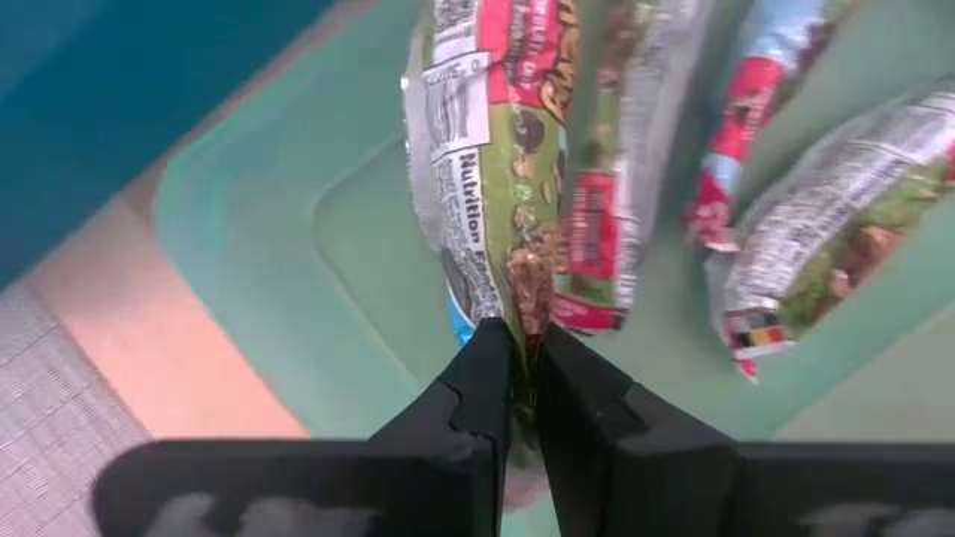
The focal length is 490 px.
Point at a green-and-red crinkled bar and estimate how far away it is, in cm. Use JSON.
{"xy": [493, 164], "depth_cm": 9.5}
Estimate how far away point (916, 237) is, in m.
0.173
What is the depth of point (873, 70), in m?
0.171
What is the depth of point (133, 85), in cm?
13.6
